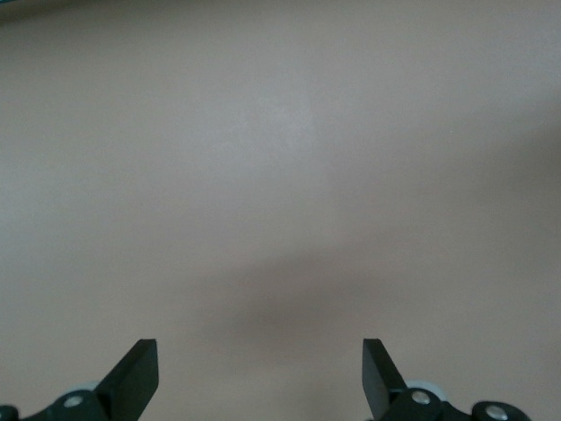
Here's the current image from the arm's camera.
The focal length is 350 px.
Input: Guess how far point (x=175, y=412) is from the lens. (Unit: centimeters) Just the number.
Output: 62
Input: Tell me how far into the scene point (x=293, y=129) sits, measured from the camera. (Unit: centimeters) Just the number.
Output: 58
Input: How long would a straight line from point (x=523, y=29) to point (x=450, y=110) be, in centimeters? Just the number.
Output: 17
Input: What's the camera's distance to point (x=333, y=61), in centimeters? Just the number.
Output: 57
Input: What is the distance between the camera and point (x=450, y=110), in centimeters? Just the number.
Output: 58
